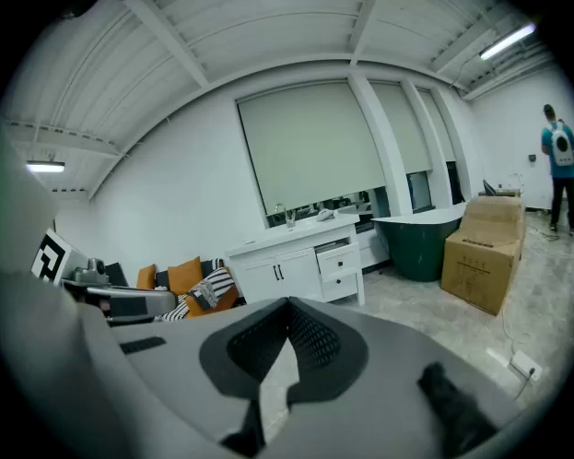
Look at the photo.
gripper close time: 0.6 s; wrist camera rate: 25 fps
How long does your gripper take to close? It takes 0.6 s.
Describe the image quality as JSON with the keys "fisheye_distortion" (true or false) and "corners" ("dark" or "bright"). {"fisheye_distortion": true, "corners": "dark"}
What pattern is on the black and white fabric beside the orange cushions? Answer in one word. Stripes
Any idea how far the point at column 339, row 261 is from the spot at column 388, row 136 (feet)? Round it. ~5 ft
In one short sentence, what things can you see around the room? I can see a white cabinet, a dark green tub, a cardboard box, cushions, window blinds and a person.
